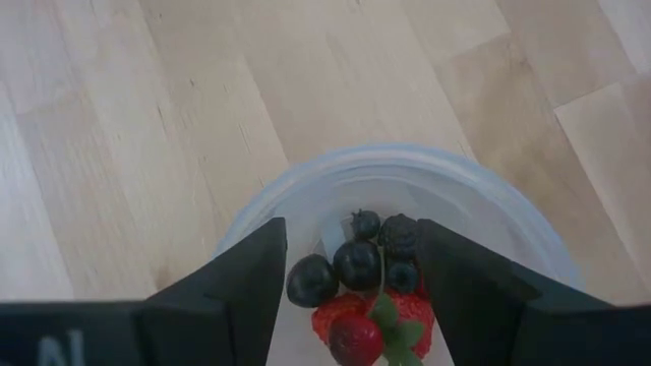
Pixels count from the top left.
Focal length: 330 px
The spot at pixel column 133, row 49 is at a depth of 7.7 in.
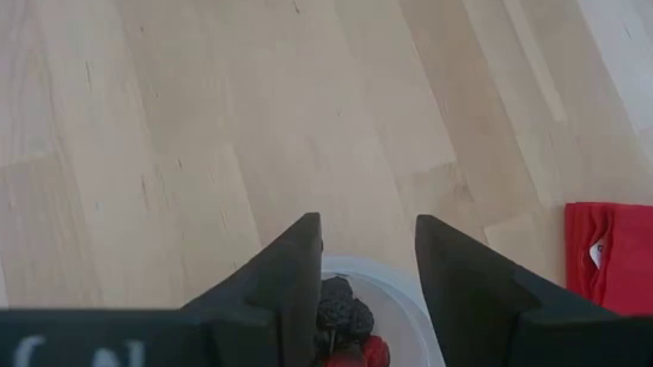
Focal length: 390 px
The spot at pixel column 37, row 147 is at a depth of 9.3 in.
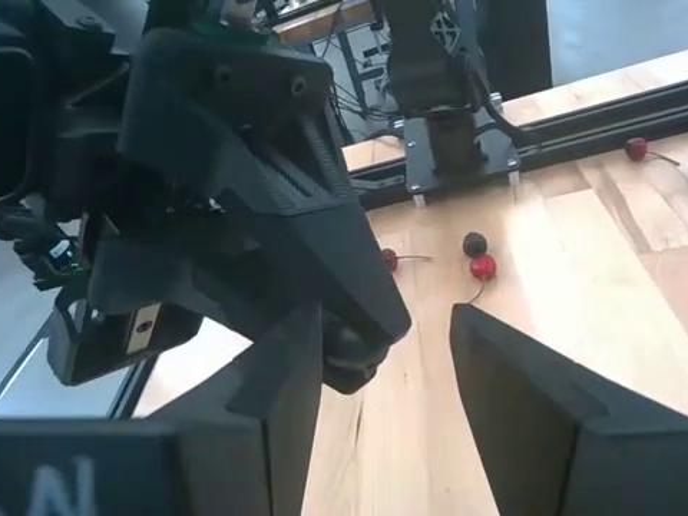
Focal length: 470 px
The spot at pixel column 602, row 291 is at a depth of 14.5 in.
